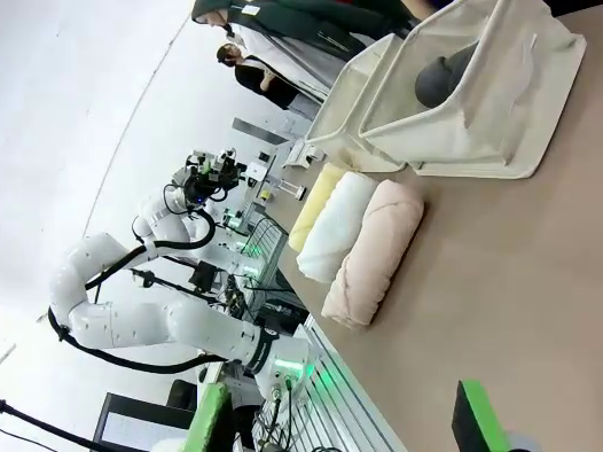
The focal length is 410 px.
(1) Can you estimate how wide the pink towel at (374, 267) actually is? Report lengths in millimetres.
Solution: 69 millimetres
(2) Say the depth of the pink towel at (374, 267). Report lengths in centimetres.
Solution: 56.5 centimetres
